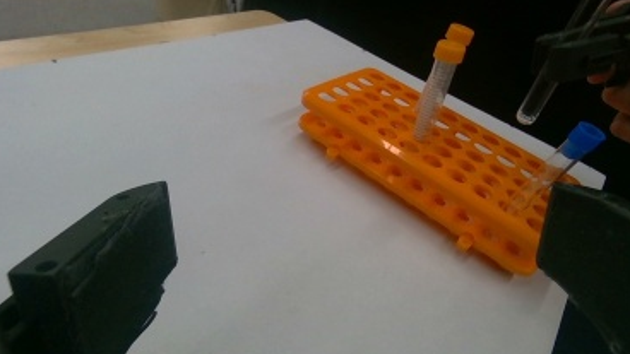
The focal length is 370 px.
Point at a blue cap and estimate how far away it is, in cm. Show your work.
Location: (584, 137)
Edges: (566, 157), (596, 127)
Size in pixels = √((596 − 566)² + (157 − 127)²) = 42 px
Physical size ≈ 2.5 cm
Distance from the camera = focal length × physical size / size in pixels = 370 × 2.5 / 42 = 22.0 cm
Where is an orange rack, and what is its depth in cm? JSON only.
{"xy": [456, 173], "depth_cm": 30.0}
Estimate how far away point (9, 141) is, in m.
0.28
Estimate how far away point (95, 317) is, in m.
0.06
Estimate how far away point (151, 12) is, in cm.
206.6
